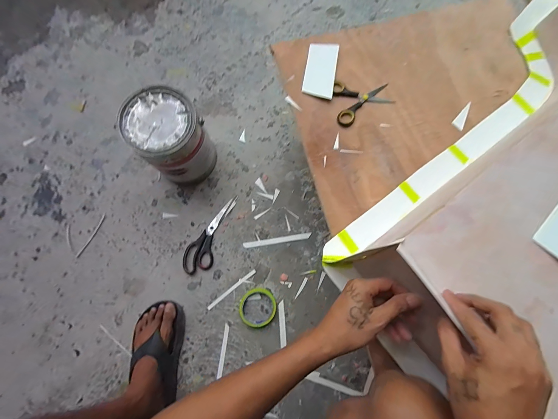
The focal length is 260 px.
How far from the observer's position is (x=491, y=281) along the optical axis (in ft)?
1.037

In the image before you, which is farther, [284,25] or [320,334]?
[284,25]

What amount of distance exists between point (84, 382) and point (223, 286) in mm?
397

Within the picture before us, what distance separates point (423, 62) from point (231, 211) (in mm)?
563

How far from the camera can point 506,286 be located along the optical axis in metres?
0.315

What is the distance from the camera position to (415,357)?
15.87 inches

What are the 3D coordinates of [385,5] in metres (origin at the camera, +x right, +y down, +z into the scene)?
(0.354, -0.680, 0.853)

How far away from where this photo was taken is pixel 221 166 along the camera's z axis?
72.6 cm

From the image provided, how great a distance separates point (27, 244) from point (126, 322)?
35.6 centimetres

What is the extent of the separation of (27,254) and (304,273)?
742 millimetres

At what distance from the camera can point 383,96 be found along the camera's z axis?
0.518 meters

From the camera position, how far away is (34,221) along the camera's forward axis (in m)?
0.699

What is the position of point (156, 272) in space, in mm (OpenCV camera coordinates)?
(-322, 167, 674)

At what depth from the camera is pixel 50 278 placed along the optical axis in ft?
2.198

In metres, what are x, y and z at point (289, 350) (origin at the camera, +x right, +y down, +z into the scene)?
(0.012, 0.176, 0.318)

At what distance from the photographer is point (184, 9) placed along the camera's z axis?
83.6 cm

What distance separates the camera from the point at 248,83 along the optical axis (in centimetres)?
79.2

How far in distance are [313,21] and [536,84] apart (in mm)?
624

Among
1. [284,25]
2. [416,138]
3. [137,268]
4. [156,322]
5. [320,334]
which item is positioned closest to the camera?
[320,334]

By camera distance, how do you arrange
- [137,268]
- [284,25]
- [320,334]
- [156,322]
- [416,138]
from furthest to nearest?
[284,25] → [137,268] → [156,322] → [416,138] → [320,334]

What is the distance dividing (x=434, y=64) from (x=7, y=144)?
1142 mm

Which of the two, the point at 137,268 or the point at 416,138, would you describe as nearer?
the point at 416,138

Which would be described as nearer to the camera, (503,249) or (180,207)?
(503,249)
